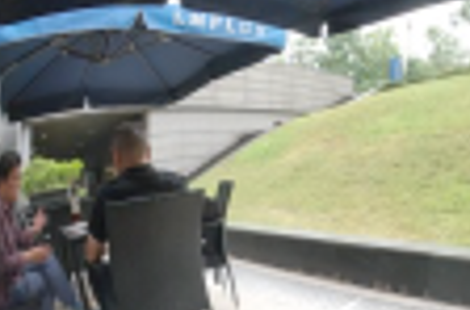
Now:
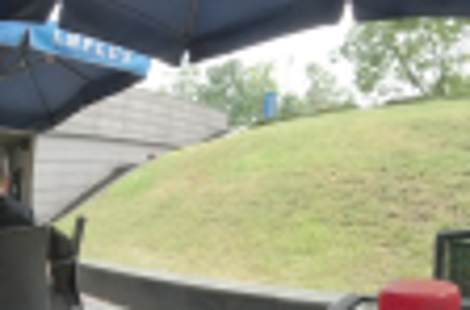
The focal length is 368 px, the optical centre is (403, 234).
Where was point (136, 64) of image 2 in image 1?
[271, 38]
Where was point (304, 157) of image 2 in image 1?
[442, 119]
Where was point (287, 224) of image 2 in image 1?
[431, 184]
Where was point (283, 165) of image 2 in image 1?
[422, 128]
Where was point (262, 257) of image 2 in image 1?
[407, 216]
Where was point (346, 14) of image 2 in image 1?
out of view
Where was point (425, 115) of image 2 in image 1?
out of view
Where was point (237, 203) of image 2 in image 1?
[378, 165]
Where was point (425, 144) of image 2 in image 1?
out of view
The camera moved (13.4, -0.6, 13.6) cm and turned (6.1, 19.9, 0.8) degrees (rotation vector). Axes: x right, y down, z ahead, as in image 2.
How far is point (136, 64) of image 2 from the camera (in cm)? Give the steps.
Same point in image 1: (271, 38)
Lens distortion: too large to triangulate
Depth by eye ≈ 179.8 cm
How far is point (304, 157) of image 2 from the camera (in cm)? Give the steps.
Same point in image 1: (442, 119)
Lens distortion: small
Without the rotation = (442, 119) rotated by (-6.1, -19.9, -0.8) degrees = (311, 159)
Shift in x = 311 − 304 = 7 px, too small to triangulate
Depth by eye ≈ 460.4 cm
